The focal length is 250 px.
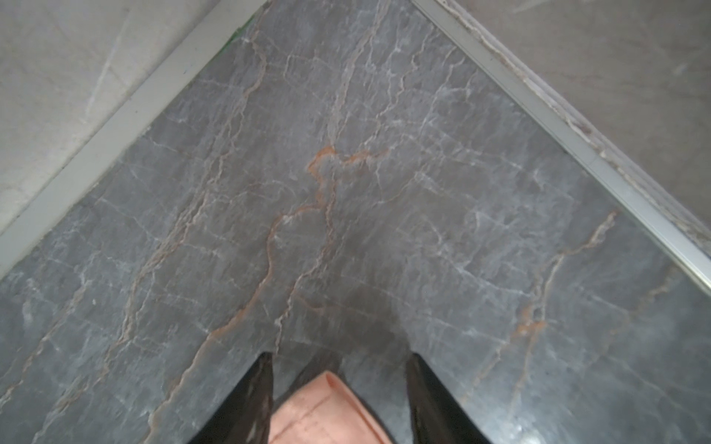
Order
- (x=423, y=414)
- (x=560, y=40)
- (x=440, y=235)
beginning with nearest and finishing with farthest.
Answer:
1. (x=423, y=414)
2. (x=440, y=235)
3. (x=560, y=40)

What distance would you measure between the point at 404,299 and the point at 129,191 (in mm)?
132

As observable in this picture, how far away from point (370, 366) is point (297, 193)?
0.073 metres

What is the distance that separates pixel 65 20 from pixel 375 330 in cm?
17.0

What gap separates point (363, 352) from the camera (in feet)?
0.327

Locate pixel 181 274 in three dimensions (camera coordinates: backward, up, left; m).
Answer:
(-0.110, -0.021, 0.070)

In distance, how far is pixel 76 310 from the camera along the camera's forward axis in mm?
114

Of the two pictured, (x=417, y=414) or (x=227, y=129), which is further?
(x=227, y=129)

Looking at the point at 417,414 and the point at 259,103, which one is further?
the point at 259,103

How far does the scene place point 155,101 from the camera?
119mm

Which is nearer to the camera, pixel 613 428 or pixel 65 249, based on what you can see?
pixel 613 428

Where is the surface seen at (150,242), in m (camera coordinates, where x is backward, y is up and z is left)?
(-0.112, -0.008, 0.085)

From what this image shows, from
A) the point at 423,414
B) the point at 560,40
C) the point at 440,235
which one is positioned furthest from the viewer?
the point at 560,40

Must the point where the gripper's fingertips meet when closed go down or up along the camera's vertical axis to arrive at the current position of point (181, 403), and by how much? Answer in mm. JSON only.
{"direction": "down", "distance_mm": 22}

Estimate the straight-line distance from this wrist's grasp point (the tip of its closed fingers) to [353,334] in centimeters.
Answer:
1.2

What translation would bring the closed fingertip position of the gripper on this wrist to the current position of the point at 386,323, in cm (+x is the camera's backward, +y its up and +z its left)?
(-0.5, 1.3, -2.0)

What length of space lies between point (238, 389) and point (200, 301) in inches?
1.88

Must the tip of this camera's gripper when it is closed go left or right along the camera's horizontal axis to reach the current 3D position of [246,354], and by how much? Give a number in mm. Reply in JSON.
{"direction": "left", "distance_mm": 38}

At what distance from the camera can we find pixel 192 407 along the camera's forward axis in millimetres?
105

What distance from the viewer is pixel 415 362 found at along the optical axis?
8.5 cm

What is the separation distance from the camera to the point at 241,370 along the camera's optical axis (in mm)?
104

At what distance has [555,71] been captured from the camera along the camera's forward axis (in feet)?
0.432

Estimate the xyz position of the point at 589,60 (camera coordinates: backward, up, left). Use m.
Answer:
(-0.117, 0.072, -0.118)

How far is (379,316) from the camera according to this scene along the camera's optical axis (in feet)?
0.328

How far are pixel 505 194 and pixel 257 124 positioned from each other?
4.23 inches

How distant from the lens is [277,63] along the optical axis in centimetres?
11.2

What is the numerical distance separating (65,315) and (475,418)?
0.595ft
